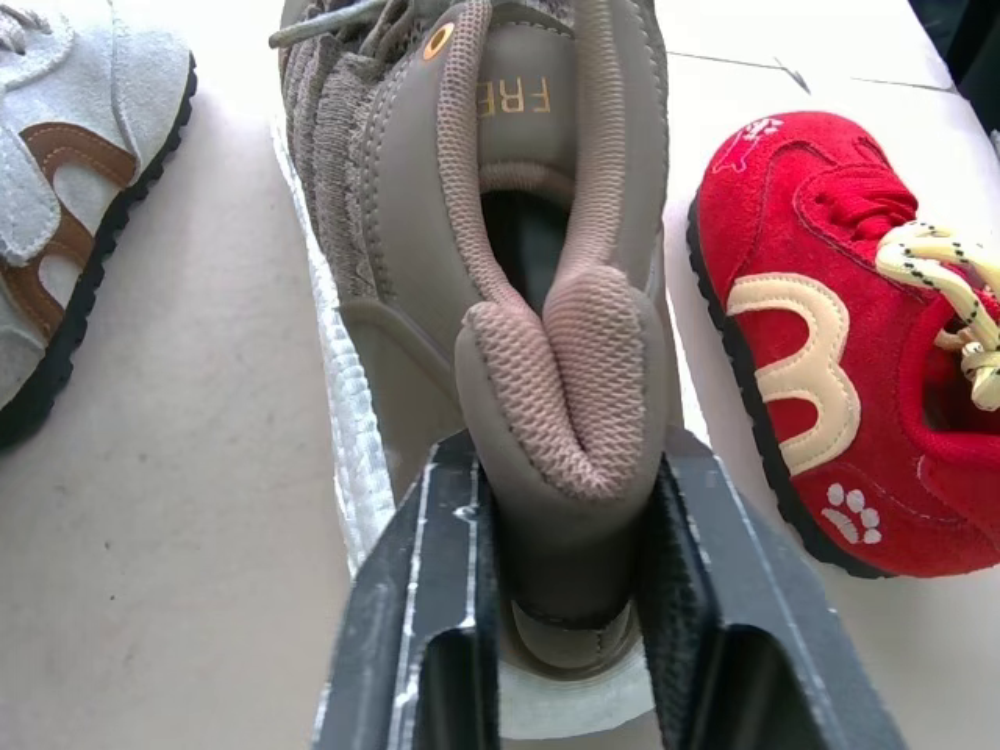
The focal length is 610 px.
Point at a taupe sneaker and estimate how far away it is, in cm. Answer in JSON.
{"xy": [477, 144], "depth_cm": 8.7}
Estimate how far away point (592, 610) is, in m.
0.079
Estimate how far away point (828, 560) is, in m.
0.183
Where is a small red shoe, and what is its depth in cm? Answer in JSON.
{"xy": [860, 339], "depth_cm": 16.0}
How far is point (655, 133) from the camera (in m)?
0.081
